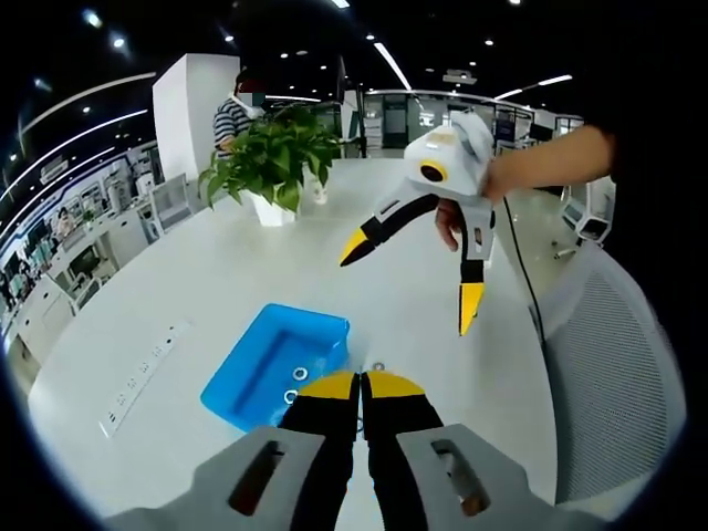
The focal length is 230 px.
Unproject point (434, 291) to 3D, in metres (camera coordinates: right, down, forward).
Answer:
(0.129, 0.043, 0.384)

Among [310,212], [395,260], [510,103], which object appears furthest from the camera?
[510,103]

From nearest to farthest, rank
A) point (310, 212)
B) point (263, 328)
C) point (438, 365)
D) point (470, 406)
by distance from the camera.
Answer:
point (470, 406), point (438, 365), point (263, 328), point (310, 212)

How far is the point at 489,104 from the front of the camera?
13.437 feet

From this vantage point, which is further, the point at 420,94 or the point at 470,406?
the point at 420,94

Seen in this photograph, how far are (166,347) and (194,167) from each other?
2.971 meters

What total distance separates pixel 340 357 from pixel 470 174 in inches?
9.50

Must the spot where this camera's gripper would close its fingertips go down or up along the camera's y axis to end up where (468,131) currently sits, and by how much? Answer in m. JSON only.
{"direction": "up", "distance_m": 0.176}

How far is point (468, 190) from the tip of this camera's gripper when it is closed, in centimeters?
17.4

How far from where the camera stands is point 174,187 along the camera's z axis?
1.701 m

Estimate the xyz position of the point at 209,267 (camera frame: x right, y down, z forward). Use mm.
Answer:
(-364, 2, 488)

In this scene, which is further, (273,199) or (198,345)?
(273,199)

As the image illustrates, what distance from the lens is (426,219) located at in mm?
632

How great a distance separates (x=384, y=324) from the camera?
0.331 m

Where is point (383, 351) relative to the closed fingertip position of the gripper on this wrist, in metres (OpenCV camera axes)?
(0.029, 0.053, 0.178)

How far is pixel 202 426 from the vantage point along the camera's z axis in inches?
7.39

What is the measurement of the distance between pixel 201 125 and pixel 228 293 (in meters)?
3.044

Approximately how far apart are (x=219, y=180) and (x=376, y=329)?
491mm

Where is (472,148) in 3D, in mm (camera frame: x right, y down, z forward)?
(100, -103, 169)

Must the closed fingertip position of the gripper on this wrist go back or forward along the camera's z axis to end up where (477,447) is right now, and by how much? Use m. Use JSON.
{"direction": "back", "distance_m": 0.072}

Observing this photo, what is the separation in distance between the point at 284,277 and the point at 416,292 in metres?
0.249

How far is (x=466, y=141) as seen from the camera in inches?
6.64

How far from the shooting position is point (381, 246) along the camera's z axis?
52.2 cm

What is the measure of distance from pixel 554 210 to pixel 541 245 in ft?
5.768

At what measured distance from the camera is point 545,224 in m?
2.397

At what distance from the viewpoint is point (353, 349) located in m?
0.300

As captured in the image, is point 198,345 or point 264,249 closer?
point 198,345
